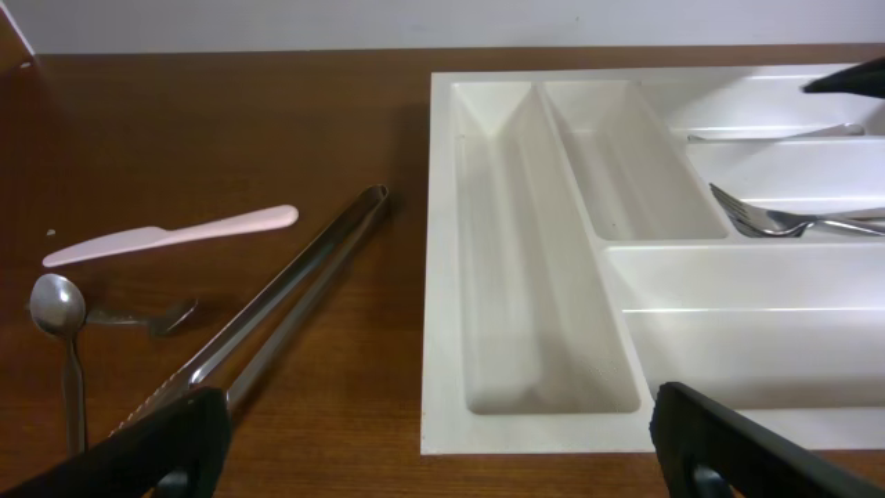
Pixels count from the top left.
The gripper lines up with the fork located at x=776, y=222 by moving to the right.
Which way the metal spoon located at x=57, y=298 moves to reach the fork located at x=776, y=222, left or right in the image: right.
Sliding the metal spoon located at x=57, y=298 over to the fork located at x=776, y=222 would move it in the image in this vertical direction: up.
